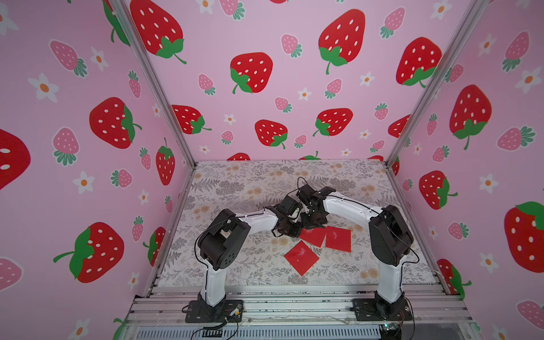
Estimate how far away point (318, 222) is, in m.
0.822
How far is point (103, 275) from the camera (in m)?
0.643
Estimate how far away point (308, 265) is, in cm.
86.9
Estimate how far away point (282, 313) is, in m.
0.759
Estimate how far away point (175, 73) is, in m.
0.880
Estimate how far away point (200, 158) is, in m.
1.243
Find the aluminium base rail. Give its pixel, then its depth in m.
(270, 312), 0.763 m
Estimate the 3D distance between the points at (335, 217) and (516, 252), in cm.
58.5
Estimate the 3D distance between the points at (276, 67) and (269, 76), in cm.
4.9
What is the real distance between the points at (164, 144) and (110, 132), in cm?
32.9
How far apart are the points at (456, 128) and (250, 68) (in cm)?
85.5
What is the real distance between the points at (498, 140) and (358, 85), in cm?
52.9
